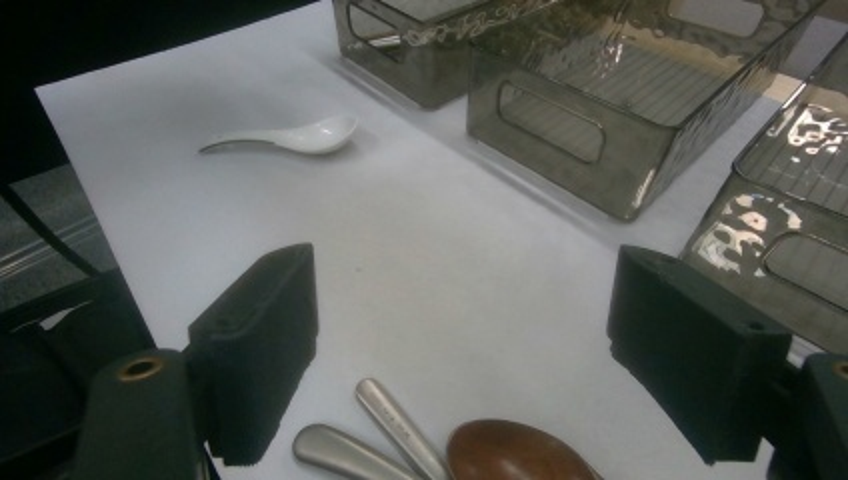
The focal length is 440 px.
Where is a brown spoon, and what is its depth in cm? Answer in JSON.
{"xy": [499, 449], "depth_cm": 18.5}
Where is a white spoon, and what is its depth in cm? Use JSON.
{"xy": [317, 139], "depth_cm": 35.3}
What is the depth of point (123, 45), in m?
0.64
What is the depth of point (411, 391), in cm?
22.4
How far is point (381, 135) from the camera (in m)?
0.36
